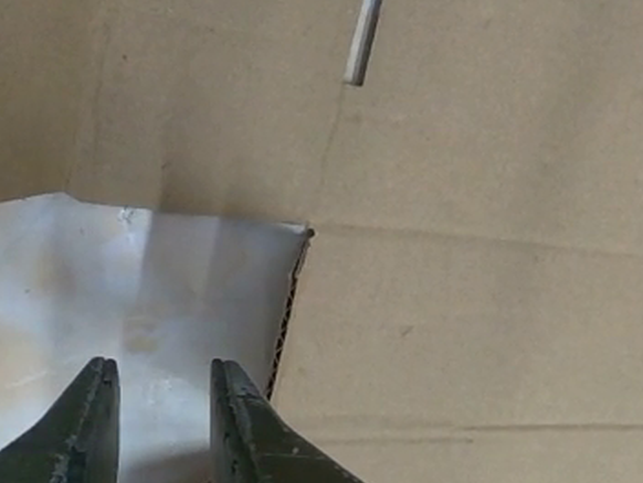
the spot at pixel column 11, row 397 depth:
15.2 centimetres.
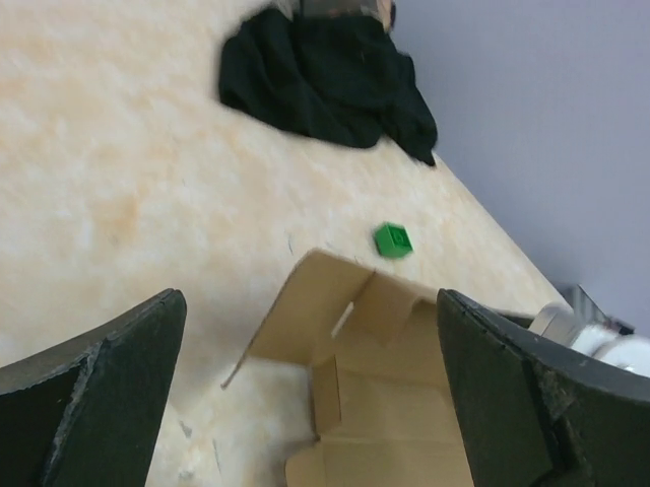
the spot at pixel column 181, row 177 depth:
36.4 centimetres.
